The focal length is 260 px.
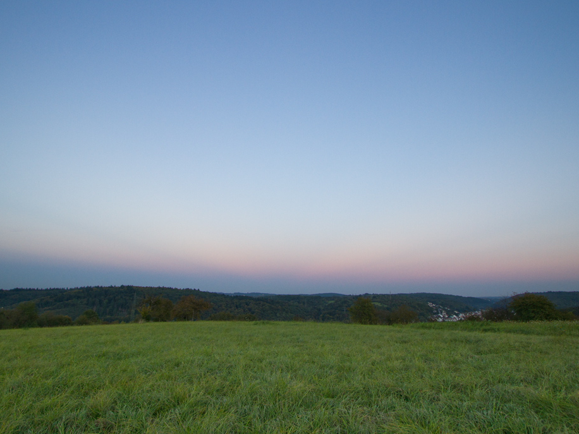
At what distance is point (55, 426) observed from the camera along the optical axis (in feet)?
8.16

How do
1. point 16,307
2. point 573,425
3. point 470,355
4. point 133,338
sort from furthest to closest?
point 16,307, point 133,338, point 470,355, point 573,425

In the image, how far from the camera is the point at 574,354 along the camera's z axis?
5.82m

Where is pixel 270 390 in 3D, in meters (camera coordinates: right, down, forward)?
(-0.25, 2.30, 3.37)

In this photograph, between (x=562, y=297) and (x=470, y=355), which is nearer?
(x=470, y=355)

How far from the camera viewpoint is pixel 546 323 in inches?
626

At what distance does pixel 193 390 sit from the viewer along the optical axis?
330 centimetres

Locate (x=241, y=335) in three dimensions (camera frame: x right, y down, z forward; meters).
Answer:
(-2.06, 5.12, 10.91)

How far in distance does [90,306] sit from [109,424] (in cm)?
9733

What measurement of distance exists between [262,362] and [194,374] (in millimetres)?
1416

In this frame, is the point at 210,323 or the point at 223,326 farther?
the point at 210,323

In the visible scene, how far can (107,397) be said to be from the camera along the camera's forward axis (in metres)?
3.09

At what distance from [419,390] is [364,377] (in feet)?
2.70

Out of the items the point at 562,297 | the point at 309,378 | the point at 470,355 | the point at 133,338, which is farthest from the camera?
the point at 562,297

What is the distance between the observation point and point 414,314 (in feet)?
144

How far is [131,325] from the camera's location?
75.2 ft

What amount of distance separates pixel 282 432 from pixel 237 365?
2.85m

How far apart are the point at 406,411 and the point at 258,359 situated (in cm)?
353

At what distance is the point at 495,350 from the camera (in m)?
6.61

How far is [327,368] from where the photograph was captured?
462cm

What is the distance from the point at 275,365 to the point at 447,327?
61.1 ft

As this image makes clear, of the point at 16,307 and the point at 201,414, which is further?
the point at 16,307

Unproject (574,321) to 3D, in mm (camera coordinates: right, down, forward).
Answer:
(16996, 6390, 15543)
